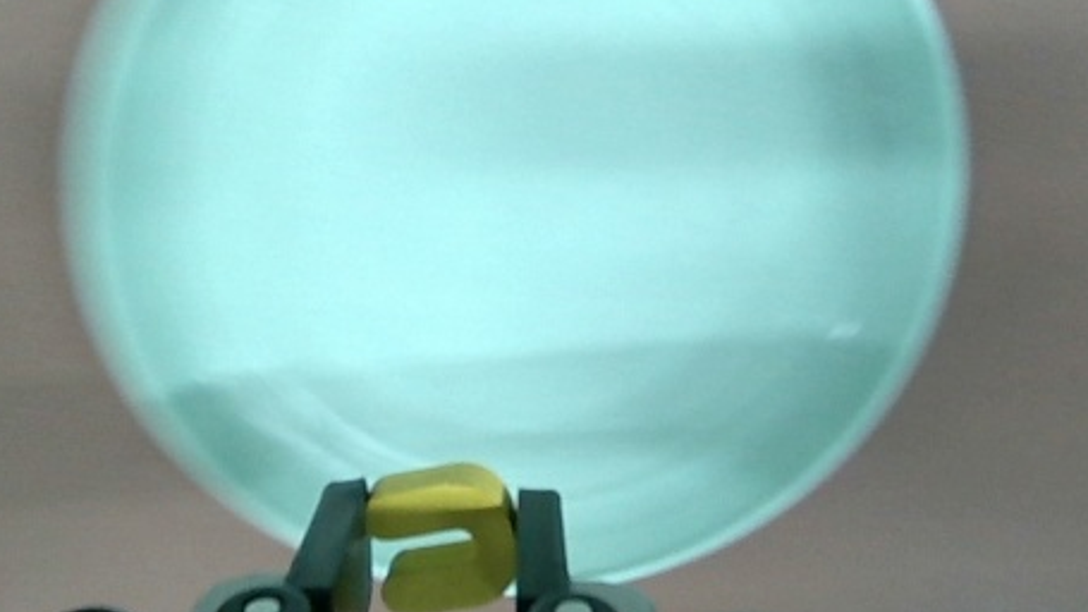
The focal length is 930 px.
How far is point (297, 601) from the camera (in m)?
0.120
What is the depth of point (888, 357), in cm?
22.6
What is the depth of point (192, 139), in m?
0.214
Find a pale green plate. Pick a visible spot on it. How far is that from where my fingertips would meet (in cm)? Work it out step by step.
Where the fingertips would meet: at (447, 543), depth ≈ 16.4 cm
Pale green plate: at (515, 125), depth ≈ 22.3 cm
Ahead = object depth − fingertip depth = 22.3 − 16.4 = 5.9 cm
Right of the fingertips ≈ 1.3 cm
Down from the fingertips ≈ -7.9 cm
Distance = √(ahead² + right² + down²) = √(5.9² + 1.3² + (-7.9)²) = 9.9 cm
